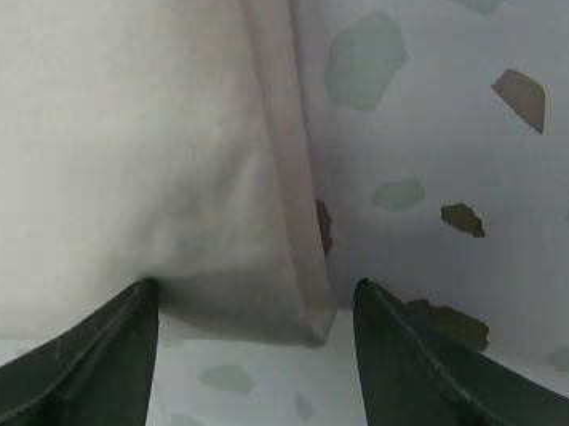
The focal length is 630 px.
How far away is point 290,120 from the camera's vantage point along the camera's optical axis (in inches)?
5.33

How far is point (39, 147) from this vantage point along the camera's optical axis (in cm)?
13.6

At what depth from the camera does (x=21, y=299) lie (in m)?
0.15

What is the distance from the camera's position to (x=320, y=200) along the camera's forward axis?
0.480ft

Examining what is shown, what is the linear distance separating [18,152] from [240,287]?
59 millimetres

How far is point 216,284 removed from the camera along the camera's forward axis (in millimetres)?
136

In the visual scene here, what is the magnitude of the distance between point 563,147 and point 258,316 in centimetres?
7.2

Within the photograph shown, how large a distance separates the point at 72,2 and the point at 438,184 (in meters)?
0.08

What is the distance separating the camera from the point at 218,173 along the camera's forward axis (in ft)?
0.40

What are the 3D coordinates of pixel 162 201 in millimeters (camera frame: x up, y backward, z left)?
(2, -128, 25)

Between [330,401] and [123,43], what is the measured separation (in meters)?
0.10

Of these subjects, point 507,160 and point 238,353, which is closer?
point 507,160

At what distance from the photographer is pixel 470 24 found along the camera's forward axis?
0.12 metres

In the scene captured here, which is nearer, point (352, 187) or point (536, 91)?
point (536, 91)

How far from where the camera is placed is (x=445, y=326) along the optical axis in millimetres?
148

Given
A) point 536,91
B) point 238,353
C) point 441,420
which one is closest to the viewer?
point 441,420

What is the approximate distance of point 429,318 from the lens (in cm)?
14.8

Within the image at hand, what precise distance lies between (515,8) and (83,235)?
10.0 cm

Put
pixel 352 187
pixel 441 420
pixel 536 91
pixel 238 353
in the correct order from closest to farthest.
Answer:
pixel 441 420, pixel 536 91, pixel 352 187, pixel 238 353

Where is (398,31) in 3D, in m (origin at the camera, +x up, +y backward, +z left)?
(0.036, -0.126, -0.023)

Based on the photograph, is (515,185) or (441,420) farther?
(515,185)

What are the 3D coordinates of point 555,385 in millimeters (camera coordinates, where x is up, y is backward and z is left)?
(-39, -144, -61)

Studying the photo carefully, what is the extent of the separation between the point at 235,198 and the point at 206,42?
31 mm
